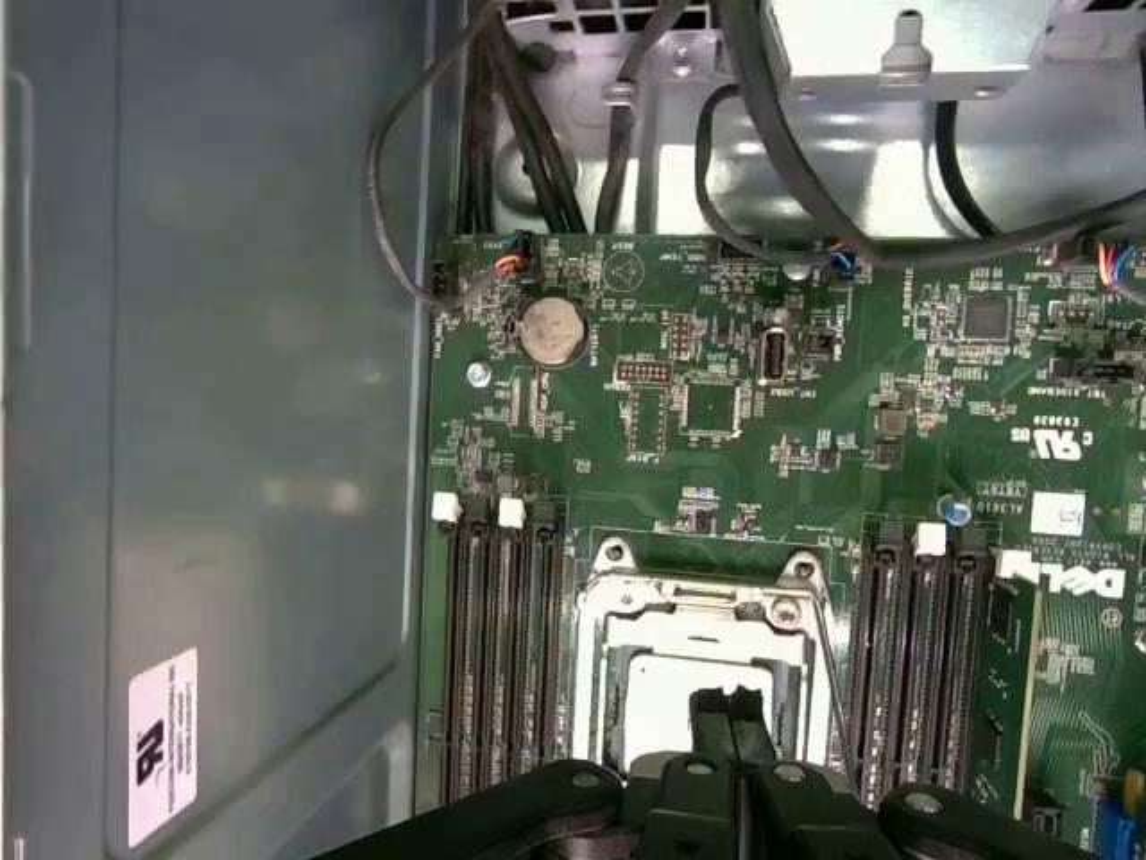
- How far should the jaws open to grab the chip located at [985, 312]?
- The real-world width of the chip located at [985, 312] is close to 1.2 cm.
